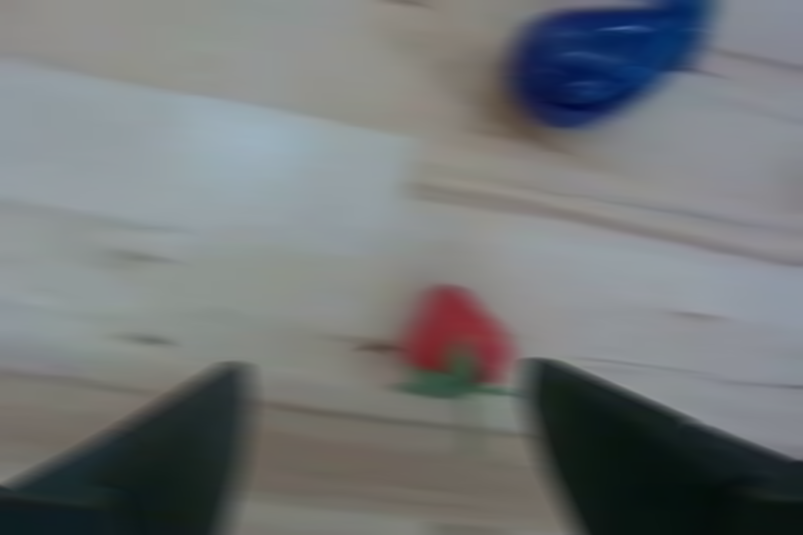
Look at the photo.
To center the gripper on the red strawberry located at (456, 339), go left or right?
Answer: right
